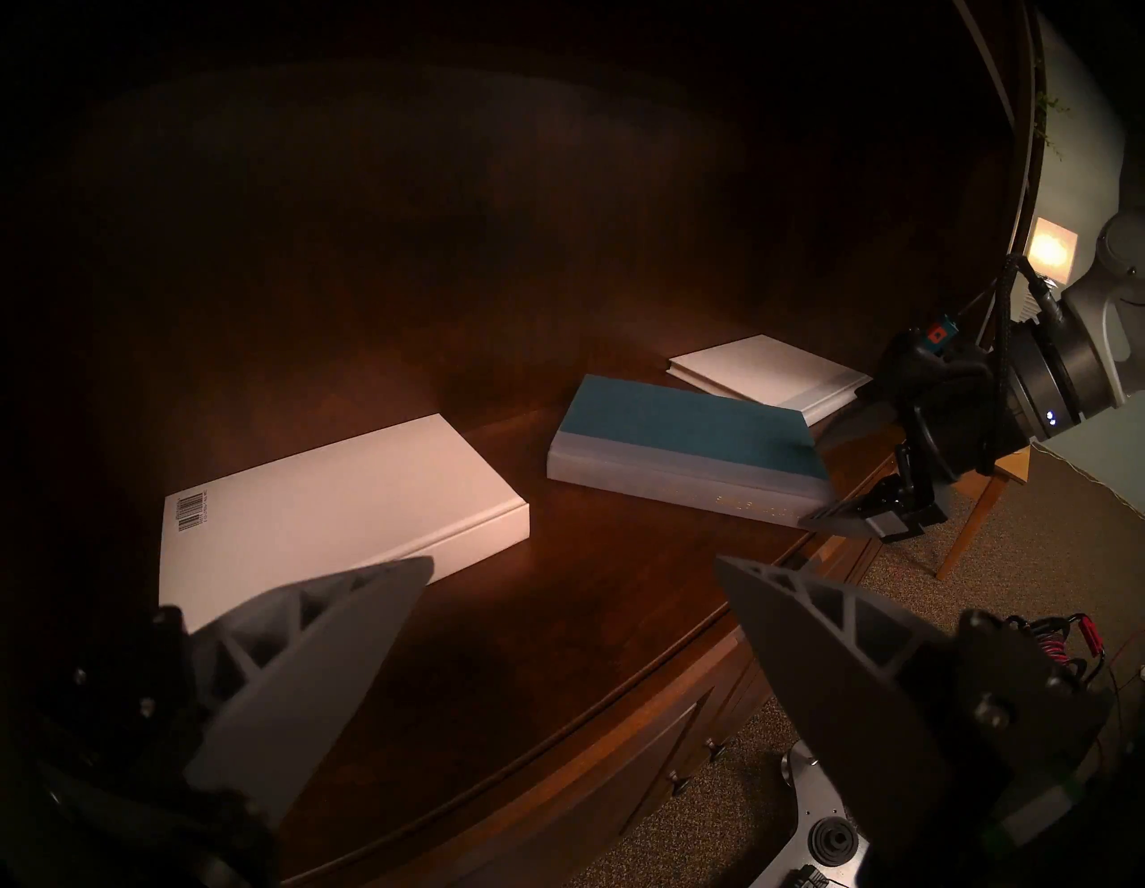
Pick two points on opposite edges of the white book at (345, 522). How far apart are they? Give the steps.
Real span ≈ 23.7 cm
Opposite edges: (159, 576), (501, 478)
Span in pixels = √((501 − 159)² + (576 − 478)²) = 356 px
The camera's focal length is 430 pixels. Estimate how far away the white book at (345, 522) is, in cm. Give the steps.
Depth = focal length × real span / span in pixels = 430 × 23.7 / 356 = 28.6 cm
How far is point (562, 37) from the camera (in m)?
0.301
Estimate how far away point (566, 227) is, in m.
0.397
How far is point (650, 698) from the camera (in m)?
0.235
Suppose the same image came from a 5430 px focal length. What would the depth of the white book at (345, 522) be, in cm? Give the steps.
Depth = focal length × real span / span in pixels = 5430 × 23.7 / 356 = 361.5 cm
